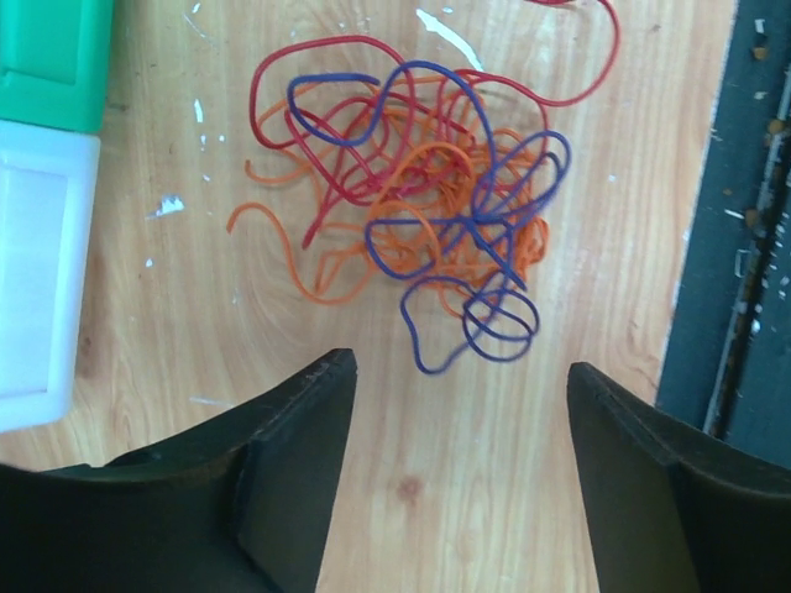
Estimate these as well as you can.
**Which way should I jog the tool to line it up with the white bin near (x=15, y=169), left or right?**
left

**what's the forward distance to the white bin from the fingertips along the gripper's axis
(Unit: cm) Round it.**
7

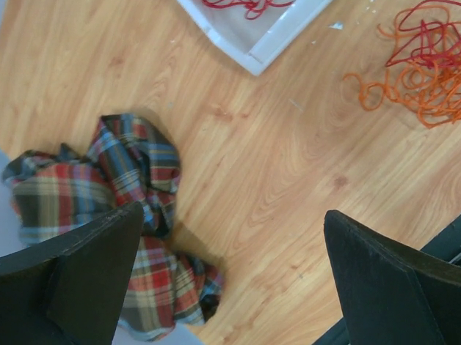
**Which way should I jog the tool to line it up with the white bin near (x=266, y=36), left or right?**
right

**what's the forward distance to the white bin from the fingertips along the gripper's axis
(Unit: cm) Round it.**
24

